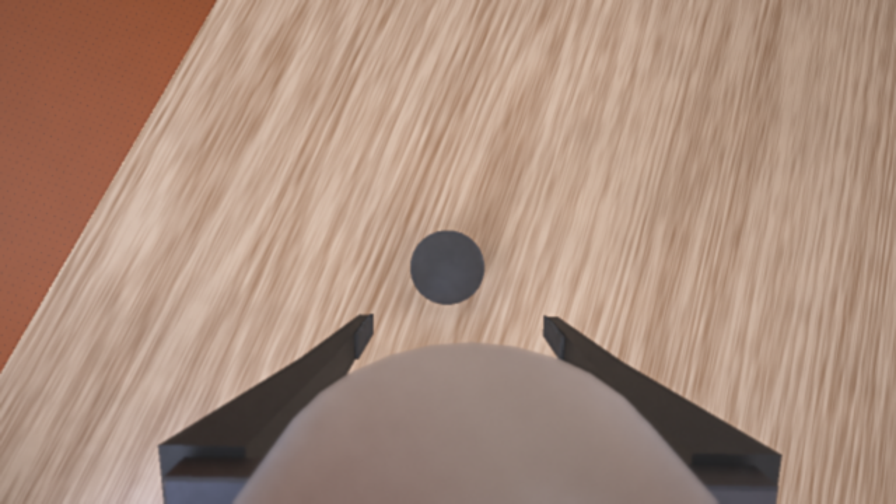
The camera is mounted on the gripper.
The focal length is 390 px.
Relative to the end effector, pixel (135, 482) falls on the left.
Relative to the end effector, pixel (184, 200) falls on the left.
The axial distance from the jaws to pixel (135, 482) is 17 millimeters.
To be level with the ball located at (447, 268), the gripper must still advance 30 millimeters.
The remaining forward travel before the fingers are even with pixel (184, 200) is 64 millimeters.
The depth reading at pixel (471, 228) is 250 millimeters.
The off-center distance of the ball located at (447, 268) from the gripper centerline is 5 millimeters to the left.
